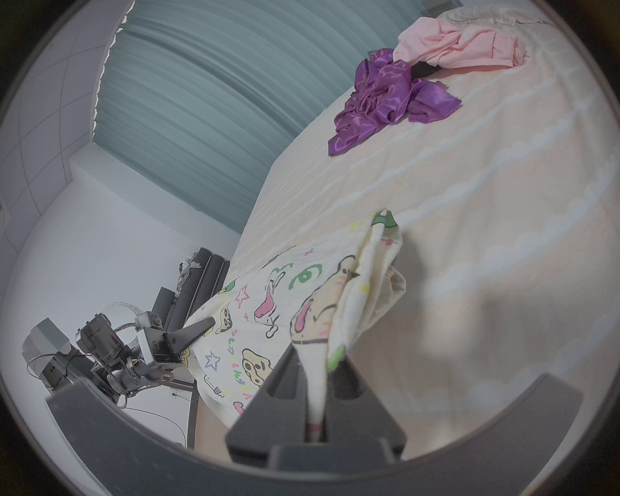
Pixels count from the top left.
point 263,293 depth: 120 mm
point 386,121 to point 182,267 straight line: 2352 mm
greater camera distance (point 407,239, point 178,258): Point 178,258
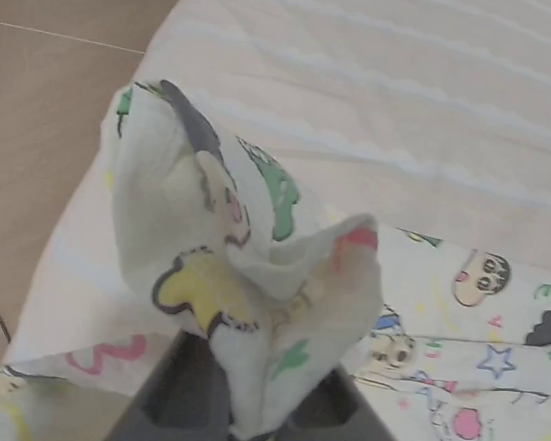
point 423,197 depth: 269 mm
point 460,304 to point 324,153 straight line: 148 mm
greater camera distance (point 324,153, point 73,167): Point 73,167
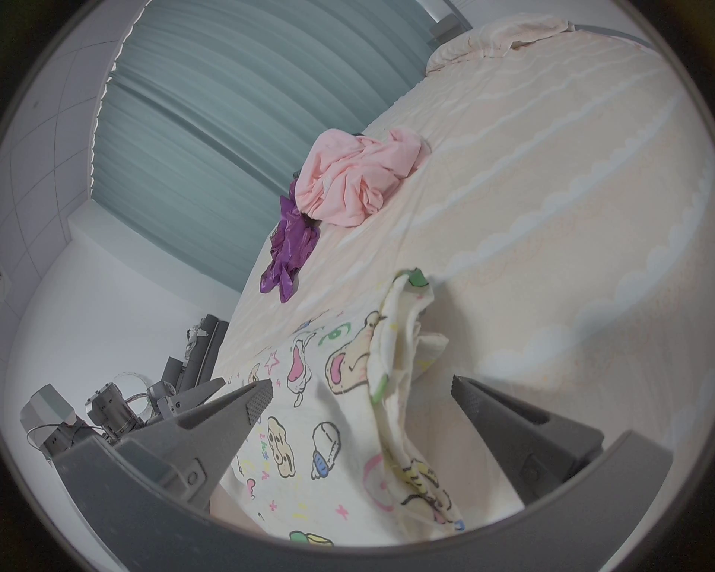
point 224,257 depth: 1935 mm
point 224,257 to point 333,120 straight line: 1812 mm
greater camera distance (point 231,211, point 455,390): Point 231,211
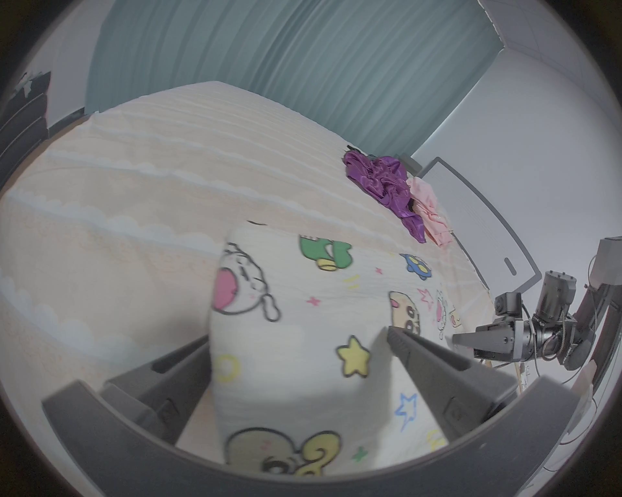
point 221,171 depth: 162 mm
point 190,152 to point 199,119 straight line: 149 mm
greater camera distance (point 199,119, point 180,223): Point 199,119
